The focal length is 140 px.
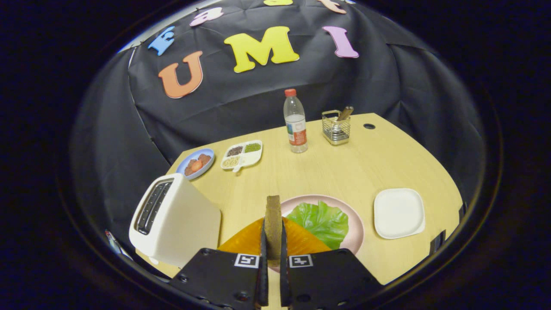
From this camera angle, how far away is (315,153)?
453 mm

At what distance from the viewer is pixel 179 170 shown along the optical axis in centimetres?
49.5

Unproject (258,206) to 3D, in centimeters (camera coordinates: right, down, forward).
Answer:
(-5.1, 13.1, 31.1)

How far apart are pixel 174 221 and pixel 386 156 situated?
566 mm

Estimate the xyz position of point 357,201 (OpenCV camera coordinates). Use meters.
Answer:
(0.175, 0.112, 0.264)

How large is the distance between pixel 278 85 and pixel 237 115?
0.293 m

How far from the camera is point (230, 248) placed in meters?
0.073

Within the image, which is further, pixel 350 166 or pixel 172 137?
pixel 172 137

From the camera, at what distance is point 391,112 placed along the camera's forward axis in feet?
2.297

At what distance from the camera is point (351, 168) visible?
35.6 centimetres

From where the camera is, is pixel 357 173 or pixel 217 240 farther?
pixel 357 173

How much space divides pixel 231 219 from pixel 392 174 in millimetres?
450

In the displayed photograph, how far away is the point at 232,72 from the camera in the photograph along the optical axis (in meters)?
0.566

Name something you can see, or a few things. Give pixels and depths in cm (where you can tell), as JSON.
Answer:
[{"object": "white toaster", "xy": [176, 221], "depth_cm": 14.3}, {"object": "white divided dish", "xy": [242, 155], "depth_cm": 47.5}, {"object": "leafy greens", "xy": [321, 221]}, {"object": "white square tray", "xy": [397, 213]}, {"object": "blue dish", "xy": [196, 163], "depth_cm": 46.9}, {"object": "pink plate", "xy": [355, 224], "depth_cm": 20.9}]

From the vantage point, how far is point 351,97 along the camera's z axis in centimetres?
68.5

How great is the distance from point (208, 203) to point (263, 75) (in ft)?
2.314

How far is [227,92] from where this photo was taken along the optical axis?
0.631 metres

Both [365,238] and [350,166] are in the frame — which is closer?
[365,238]
